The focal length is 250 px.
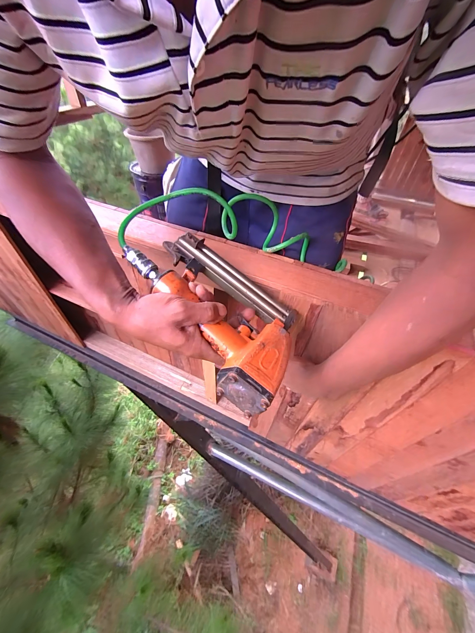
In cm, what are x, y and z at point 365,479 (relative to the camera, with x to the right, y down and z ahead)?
(35.3, 44.8, 69.3)

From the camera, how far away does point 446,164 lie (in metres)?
0.154

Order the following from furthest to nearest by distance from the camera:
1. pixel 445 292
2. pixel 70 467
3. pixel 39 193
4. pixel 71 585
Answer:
pixel 70 467 > pixel 71 585 > pixel 39 193 > pixel 445 292

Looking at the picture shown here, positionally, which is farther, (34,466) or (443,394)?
(34,466)

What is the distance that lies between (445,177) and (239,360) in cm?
22.6

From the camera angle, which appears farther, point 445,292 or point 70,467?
point 70,467

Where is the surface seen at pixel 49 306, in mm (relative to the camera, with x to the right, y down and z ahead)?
(-632, -35, 846)

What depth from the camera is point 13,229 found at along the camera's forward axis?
681 millimetres

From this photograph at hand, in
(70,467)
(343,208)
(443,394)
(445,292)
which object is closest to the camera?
(445,292)

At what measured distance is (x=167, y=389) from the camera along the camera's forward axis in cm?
95.1

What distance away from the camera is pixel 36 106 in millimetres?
241

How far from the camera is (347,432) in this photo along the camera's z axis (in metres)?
0.581

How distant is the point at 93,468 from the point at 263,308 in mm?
2369

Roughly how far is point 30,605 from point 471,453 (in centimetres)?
165.7

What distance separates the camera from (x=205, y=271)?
0.373 metres

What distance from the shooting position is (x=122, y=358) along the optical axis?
3.135 ft

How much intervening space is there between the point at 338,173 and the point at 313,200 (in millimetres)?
59

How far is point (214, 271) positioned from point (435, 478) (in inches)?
25.75

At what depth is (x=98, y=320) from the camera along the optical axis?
975mm

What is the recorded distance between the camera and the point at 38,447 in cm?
183.5

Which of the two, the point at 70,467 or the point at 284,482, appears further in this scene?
the point at 70,467

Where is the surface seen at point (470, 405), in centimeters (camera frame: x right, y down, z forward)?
(34.3, 13.1, 37.2)

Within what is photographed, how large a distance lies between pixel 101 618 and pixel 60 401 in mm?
1454
